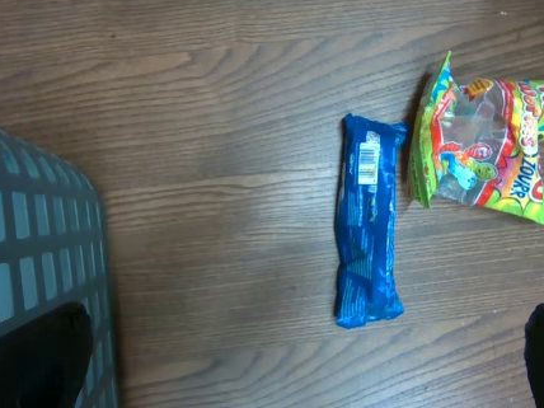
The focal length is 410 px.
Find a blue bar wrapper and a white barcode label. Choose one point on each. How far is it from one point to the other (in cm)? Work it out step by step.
Blue bar wrapper: pixel (367, 301), depth ≈ 35.4 cm
White barcode label: pixel (370, 148), depth ≈ 36.2 cm
Offset in the image plane ≈ 13.3 cm
Depth offset = 36.2 - 35.4 = 0.8 cm
Total distance = √(offset in the image plane² + depth offset²) = √(13.3² + 0.8²) = 13.3 cm
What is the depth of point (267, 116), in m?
0.389
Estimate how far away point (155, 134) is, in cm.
38.2
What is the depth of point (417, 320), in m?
0.386
